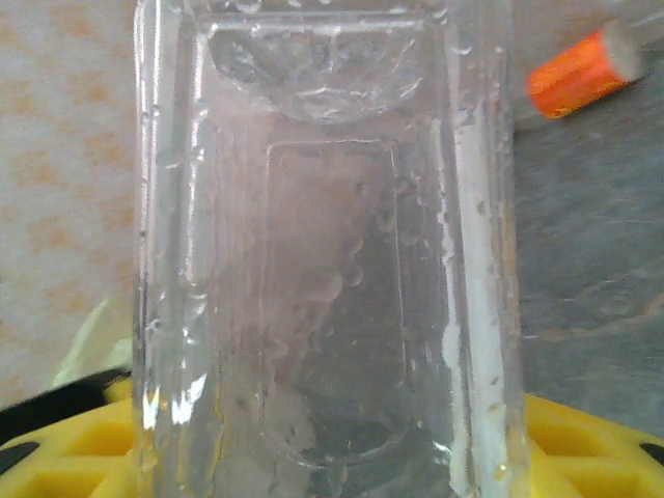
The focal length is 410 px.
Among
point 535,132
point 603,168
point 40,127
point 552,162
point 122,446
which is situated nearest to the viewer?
point 122,446

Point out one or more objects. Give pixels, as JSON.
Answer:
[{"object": "bottle", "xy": [322, 249]}]

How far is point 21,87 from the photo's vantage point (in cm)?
54.5

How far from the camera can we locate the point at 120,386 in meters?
0.176

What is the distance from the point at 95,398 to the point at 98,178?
0.504 meters

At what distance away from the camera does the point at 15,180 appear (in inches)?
21.25

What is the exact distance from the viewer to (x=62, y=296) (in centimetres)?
56.5

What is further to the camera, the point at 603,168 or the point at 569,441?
the point at 603,168

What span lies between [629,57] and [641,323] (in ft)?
0.831

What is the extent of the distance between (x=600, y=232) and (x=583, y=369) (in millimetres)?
119

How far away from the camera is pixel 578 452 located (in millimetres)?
72

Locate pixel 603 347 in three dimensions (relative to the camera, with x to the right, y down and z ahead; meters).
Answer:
(0.198, 0.075, 0.297)

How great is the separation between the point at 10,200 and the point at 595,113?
2.343ft

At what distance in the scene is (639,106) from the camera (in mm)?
370

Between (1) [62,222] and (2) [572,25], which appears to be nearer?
(2) [572,25]

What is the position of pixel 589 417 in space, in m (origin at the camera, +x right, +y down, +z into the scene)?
(0.046, 0.031, 0.072)

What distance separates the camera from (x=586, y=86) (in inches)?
15.10

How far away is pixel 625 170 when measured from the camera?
0.351 meters
